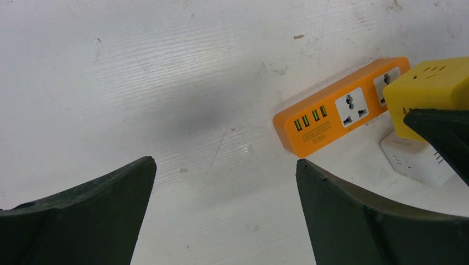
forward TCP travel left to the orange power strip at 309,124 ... 87 millimeters
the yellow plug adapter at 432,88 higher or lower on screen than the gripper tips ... higher
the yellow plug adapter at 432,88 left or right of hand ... right
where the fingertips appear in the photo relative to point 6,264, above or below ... above
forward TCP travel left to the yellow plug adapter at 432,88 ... 68 millimeters
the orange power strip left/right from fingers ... 85 millimeters right
